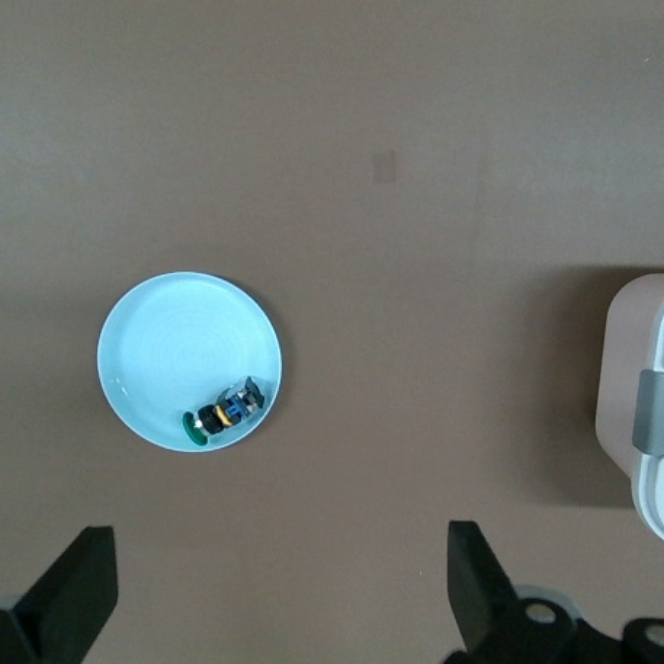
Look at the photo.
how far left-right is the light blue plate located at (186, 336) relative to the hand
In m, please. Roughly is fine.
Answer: Looks like 0.13 m to the left.
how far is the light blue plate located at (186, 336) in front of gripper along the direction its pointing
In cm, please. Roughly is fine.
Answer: Approximately 41 cm.
